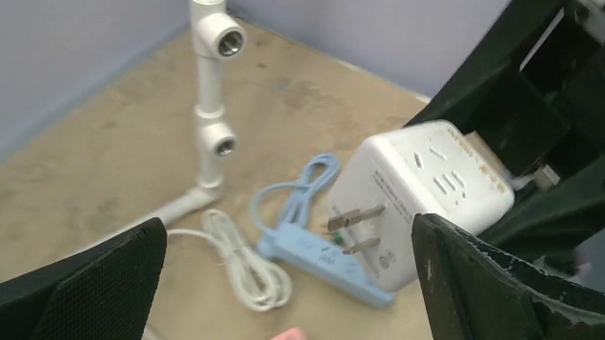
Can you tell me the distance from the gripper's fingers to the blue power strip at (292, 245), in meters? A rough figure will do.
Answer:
About 0.40 meters.
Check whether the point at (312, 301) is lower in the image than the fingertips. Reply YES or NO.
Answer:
YES.
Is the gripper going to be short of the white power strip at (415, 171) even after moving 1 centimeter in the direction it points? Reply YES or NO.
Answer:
YES.
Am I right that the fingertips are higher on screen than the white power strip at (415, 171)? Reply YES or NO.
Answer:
NO.
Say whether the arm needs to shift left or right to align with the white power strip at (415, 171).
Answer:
Right.
